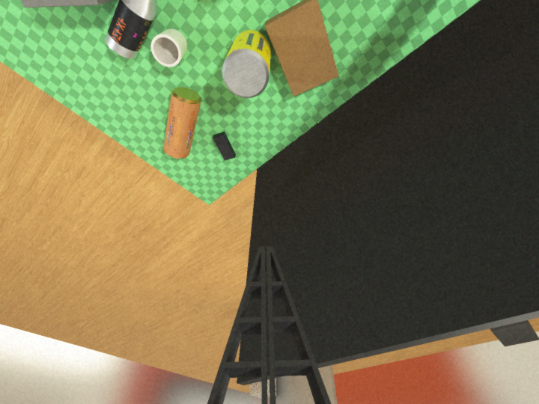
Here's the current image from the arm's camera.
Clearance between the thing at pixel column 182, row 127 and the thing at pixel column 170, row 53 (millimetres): 44
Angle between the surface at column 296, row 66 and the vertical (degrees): 90
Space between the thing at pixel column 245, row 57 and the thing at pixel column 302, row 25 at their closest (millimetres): 8
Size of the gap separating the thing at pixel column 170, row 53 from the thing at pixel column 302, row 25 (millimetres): 136
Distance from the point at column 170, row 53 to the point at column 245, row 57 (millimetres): 184
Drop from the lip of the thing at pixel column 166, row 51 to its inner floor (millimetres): 39
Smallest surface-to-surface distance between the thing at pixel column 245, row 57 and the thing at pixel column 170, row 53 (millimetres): 75
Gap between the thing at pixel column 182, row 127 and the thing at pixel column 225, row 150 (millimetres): 38
